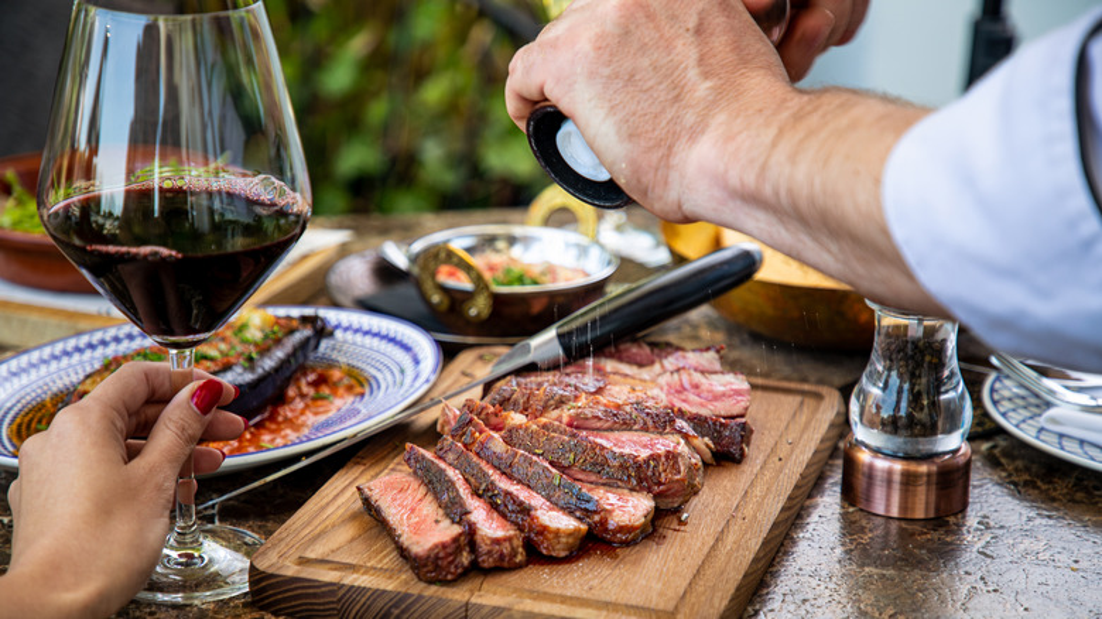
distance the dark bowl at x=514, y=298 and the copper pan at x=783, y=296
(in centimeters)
15.4
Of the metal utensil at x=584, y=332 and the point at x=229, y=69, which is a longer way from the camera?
metal utensil at x=584, y=332
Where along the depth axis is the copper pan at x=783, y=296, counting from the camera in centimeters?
89.2
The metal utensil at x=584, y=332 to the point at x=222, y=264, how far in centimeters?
23.7
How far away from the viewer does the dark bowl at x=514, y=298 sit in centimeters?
91.5
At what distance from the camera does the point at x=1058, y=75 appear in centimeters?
52.2
